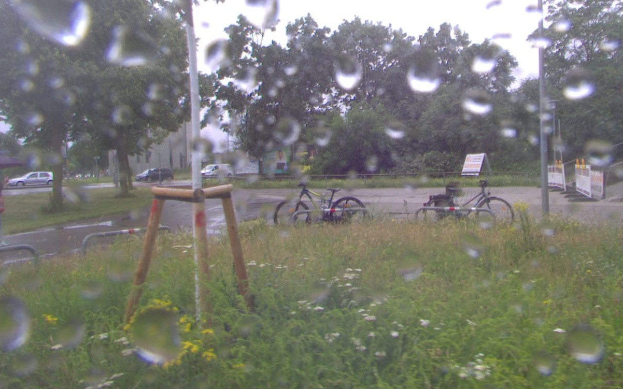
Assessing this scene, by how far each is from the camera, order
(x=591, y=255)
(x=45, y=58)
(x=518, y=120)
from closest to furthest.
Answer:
1. (x=591, y=255)
2. (x=45, y=58)
3. (x=518, y=120)

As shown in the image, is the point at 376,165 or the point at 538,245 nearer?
the point at 538,245

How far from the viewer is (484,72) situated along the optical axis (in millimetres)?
43962

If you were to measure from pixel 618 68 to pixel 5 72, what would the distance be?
127ft

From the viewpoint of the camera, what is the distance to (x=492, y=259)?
611 centimetres

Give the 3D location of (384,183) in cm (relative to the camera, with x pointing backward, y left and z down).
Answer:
(-3136, -459, -65)

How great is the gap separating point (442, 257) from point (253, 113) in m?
43.5

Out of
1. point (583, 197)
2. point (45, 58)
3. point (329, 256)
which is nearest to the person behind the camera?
point (329, 256)

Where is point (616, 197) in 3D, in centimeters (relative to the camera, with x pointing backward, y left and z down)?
(-1533, -980, 11)

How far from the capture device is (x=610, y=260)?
487 cm

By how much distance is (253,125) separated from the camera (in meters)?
50.5

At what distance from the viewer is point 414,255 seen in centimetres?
639

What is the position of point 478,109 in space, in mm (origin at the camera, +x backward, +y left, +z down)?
(-39865, -13538, -6682)

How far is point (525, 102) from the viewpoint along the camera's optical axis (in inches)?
1638

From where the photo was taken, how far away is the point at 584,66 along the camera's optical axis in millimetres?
39919

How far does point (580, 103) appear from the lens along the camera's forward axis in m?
37.1

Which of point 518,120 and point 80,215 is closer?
point 80,215

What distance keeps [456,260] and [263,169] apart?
156 ft

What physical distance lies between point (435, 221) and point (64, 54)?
14677 mm

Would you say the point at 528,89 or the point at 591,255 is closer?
the point at 591,255

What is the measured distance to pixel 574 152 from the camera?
39305 millimetres

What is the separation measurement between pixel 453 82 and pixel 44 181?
42.0 m

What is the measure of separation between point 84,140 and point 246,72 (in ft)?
76.9
